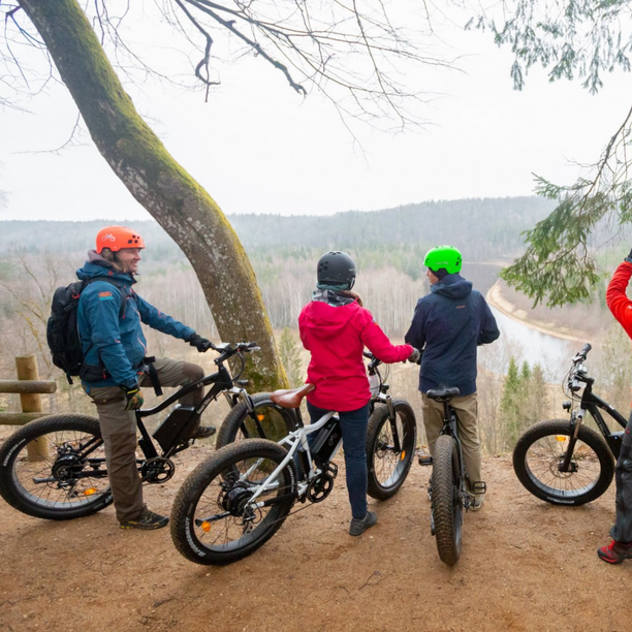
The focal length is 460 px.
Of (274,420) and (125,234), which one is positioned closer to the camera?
(125,234)

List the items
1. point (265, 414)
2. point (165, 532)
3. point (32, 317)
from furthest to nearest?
point (32, 317) → point (265, 414) → point (165, 532)

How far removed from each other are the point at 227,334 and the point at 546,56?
14.9ft

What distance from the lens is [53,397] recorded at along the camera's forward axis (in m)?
21.6

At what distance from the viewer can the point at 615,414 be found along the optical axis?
3481mm

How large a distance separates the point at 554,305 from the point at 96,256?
4.97 m

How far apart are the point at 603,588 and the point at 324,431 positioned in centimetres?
196

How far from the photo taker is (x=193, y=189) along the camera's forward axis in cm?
439

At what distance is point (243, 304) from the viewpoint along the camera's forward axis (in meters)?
4.41

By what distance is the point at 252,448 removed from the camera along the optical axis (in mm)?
2964

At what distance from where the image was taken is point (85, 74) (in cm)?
436

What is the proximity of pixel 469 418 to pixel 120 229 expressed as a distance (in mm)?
2992

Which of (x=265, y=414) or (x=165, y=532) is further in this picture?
(x=265, y=414)

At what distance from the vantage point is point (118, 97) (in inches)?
175

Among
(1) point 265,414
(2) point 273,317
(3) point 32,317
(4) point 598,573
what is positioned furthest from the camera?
(2) point 273,317

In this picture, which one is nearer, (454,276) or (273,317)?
(454,276)

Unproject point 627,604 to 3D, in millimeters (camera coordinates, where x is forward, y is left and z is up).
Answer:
(2661, -1812, -1681)

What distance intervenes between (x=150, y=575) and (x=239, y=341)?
2070 mm

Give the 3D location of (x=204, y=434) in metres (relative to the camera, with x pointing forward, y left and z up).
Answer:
(3.90, 0.94, -1.00)

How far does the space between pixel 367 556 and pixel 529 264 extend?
3846 mm

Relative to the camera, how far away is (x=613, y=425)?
24413 millimetres

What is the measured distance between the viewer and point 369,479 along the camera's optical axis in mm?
3749

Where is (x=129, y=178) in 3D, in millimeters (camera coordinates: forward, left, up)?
(4310, 1732, 1279)
